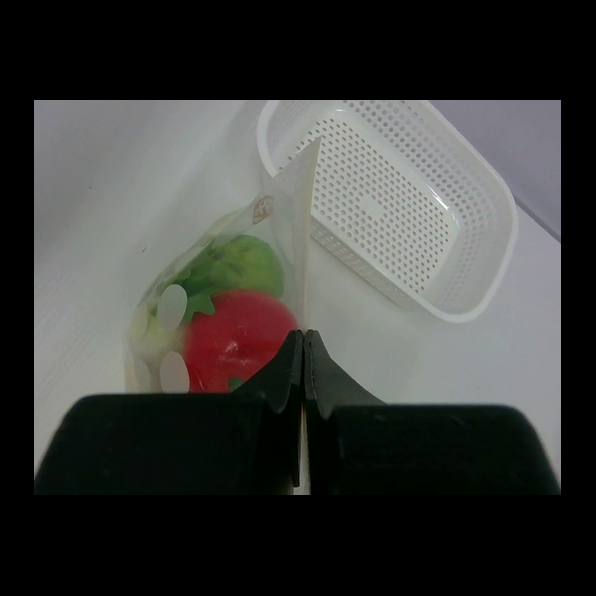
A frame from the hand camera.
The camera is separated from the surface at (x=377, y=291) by 450 mm.
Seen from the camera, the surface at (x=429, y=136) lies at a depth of 442 mm.
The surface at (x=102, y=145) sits 353 mm from the camera.
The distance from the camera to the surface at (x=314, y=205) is 428 mm.
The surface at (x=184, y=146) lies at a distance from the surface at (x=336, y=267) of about 240 mm.
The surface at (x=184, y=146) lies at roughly 384 mm from the camera.
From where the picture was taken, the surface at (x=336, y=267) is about 433 mm away.
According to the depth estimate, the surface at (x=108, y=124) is 358 mm from the camera.
